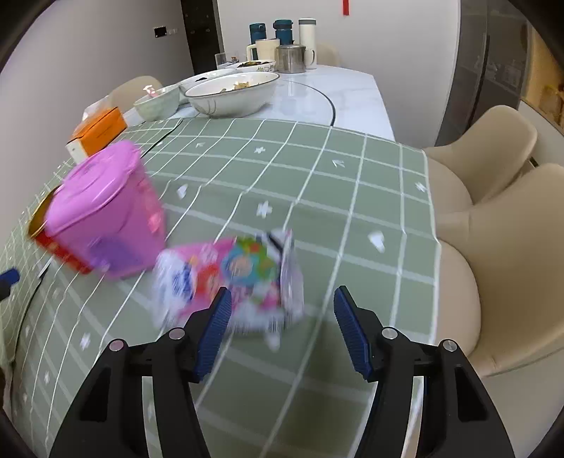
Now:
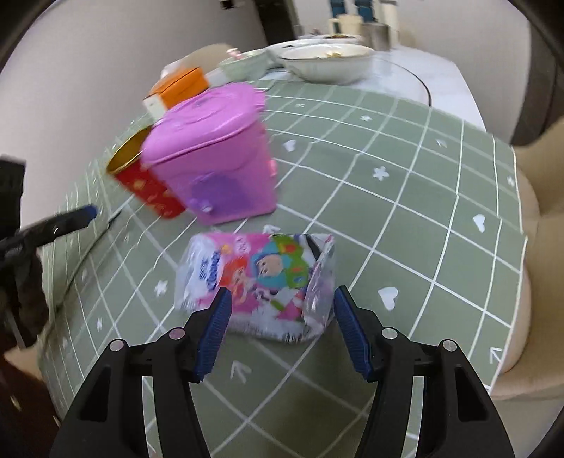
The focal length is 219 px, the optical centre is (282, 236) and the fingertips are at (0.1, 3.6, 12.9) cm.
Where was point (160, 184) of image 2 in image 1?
[66, 248]
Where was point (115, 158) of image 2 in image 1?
[34, 220]
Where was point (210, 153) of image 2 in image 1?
[94, 220]
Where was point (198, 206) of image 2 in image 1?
[99, 264]
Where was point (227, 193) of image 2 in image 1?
[118, 251]
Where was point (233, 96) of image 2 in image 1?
[112, 160]
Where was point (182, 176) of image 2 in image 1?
[80, 241]
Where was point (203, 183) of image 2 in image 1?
[95, 246]
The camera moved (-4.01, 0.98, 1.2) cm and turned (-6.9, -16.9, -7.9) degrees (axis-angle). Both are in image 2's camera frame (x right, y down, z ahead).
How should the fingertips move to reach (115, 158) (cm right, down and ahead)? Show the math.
In image 1: (34, 220)
Lens distortion: too large to triangulate
Depth: about 15.7 cm
Right of the camera: about -16.5 cm
Down from the camera: about -7.7 cm
From the fingertips = (right, down, depth) - fingertips = (-16.5, -7.7, 15.7) - (0.1, 3.6, 12.9) = (-16.6, -11.3, 2.8) cm
Between the fingers? no
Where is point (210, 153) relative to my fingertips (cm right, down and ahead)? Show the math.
In image 1: (94, 220)
Lens distortion: too large to triangulate
Depth: about 11.1 cm
Right of the camera: about -4.0 cm
Down from the camera: about -4.7 cm
From the fingertips = (right, down, depth) - fingertips = (-4.0, -4.7, 11.1) - (0.1, 3.6, 12.9) = (-4.1, -8.3, -1.8) cm
Between the fingers? no
